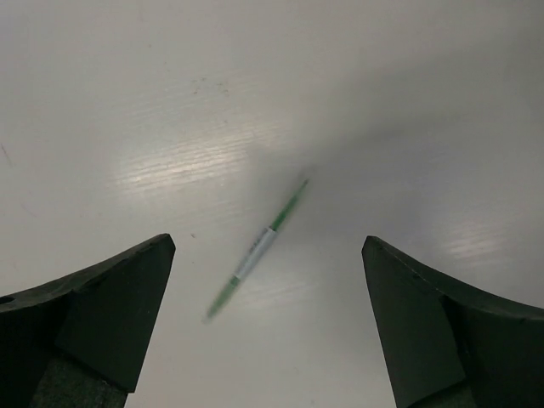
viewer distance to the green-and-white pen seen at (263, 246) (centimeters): 26
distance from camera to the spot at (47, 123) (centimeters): 25
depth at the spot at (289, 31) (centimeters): 23
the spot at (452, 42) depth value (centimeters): 22
